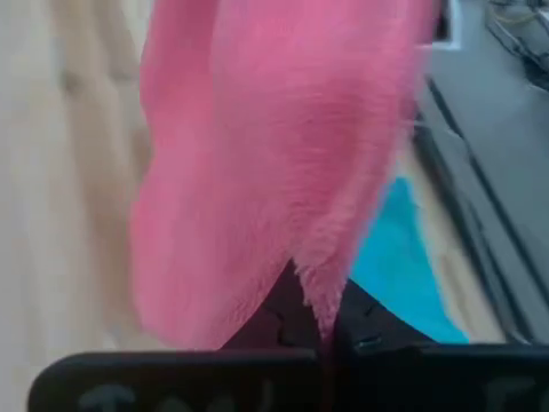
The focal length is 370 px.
Can you tell me which is farther away, the point at column 540, row 20 or the point at column 483, row 159?

point at column 540, row 20

Where along the depth axis is the point at column 325, row 283, counting from the camera? Measure in cm.

8.6

Find the distance between the point at column 547, row 180 and the camera. Measure in cm.

208.5

Need the closer of the point at column 133, row 293 and the point at column 69, row 45 to the camera.

point at column 133, row 293

Estimate how far from the lens the point at column 72, row 108 is. Measure in cm.

33.9

Distance, the point at column 483, row 159 to the point at column 69, row 45? Measure in cm.

204.7

Find the distance between the point at column 547, row 180 and the point at column 72, row 108. Measure in cm.

244.9

